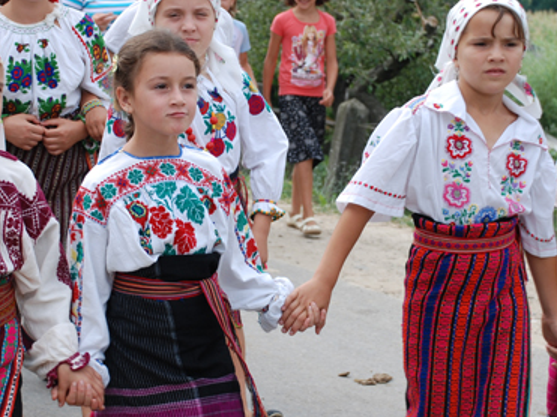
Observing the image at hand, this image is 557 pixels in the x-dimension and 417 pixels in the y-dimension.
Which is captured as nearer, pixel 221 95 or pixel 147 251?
pixel 147 251

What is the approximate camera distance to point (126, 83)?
3.06m

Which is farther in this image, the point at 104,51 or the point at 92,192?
the point at 104,51

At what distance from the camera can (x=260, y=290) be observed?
316 cm

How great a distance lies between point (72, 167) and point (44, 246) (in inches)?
49.2

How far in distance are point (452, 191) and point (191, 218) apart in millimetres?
830

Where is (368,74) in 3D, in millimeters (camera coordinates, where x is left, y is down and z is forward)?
(-1138, -1699, 13190)

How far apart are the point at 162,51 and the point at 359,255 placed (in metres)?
5.46

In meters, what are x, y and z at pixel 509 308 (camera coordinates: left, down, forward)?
(-0.72, 0.31, 3.23)

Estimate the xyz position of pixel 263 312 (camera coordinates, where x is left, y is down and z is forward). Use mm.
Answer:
(46, 321, 3184)

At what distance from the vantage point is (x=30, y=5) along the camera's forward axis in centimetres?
410

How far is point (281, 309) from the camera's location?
10.4 feet

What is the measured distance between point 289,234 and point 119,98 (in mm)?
6004

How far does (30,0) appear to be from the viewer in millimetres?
4066

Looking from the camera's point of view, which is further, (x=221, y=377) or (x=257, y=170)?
(x=257, y=170)

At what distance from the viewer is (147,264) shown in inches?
114

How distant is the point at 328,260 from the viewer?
10.7ft

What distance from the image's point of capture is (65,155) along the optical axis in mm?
4214

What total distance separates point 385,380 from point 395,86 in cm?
888

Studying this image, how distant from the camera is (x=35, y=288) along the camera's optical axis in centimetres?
302

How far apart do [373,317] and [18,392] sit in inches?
155
